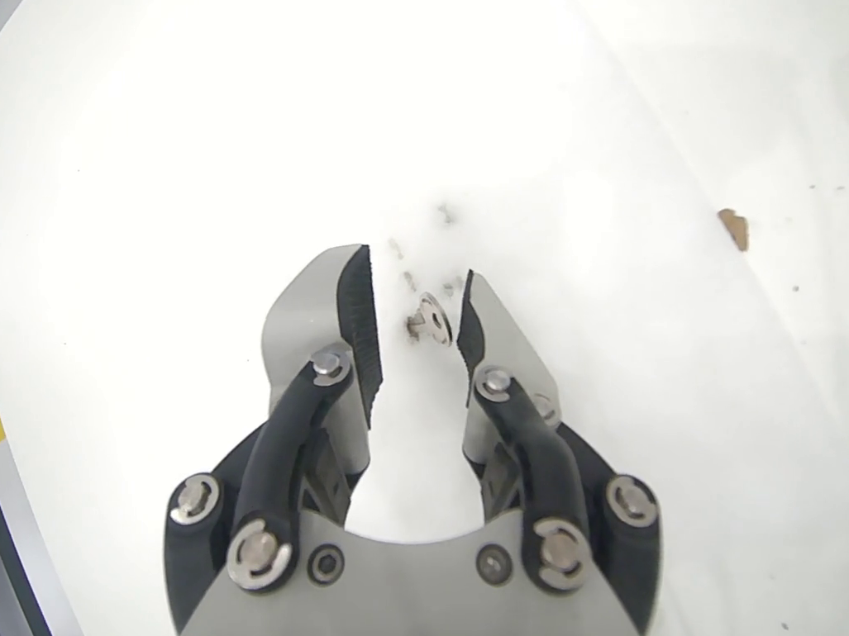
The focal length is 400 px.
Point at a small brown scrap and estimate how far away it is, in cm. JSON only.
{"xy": [734, 231], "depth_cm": 12.6}
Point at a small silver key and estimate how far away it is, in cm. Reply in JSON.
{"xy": [429, 321], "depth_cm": 15.8}
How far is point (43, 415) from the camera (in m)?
0.240
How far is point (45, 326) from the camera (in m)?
0.237
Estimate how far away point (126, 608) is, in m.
0.221
